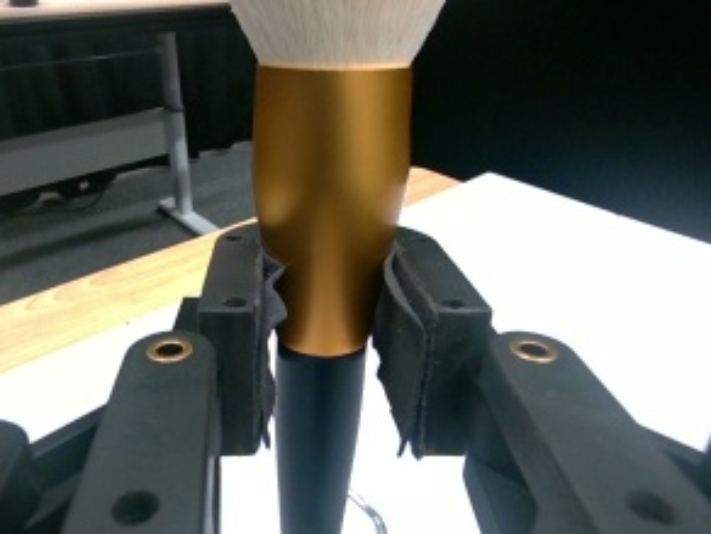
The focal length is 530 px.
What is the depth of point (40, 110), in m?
1.548
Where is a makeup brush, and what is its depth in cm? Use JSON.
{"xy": [334, 47], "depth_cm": 8.0}
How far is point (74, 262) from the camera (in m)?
1.650
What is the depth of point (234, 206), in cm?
203.9
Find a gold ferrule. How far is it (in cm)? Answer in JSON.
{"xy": [332, 115], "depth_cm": 8.4}
